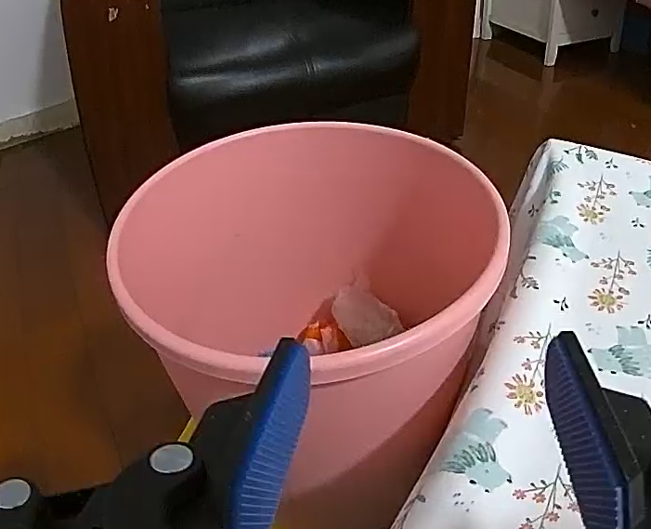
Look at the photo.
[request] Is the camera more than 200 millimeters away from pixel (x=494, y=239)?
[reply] yes
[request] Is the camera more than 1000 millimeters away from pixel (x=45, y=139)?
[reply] yes
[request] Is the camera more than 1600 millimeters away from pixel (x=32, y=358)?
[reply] no
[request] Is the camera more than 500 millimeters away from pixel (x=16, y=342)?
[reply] yes
